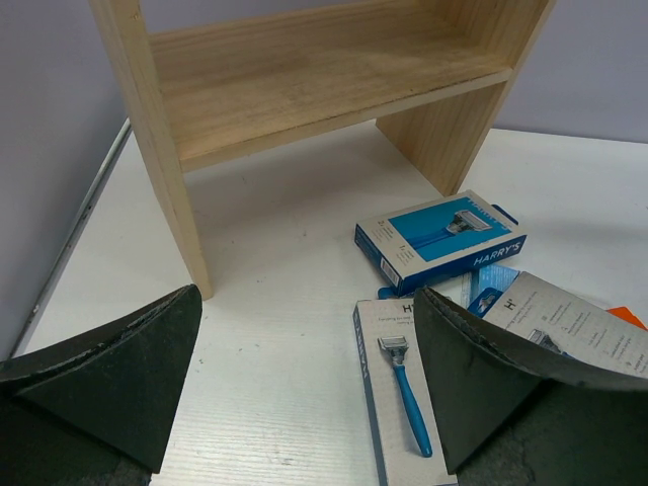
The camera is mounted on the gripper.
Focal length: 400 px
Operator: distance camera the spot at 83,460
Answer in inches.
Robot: 3.0 in
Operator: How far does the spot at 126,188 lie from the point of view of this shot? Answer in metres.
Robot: 0.564 m
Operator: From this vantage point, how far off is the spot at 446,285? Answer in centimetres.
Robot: 51.3 cm
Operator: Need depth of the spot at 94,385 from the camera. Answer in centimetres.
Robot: 7.9 cm
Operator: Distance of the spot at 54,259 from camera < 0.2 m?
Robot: no
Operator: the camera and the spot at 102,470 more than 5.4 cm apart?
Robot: yes
